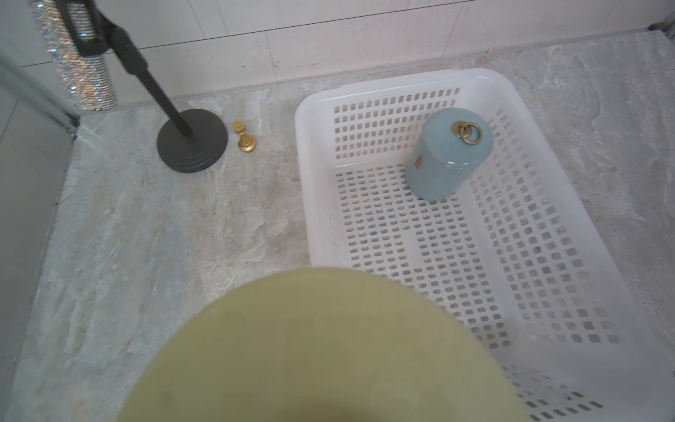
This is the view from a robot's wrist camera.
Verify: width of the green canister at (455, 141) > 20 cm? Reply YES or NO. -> NO.
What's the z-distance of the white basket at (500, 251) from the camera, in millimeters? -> Roughly 298 mm.
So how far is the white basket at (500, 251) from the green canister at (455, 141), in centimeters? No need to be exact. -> Roughly 14 cm.
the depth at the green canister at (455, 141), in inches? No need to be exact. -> Roughly 10 in.
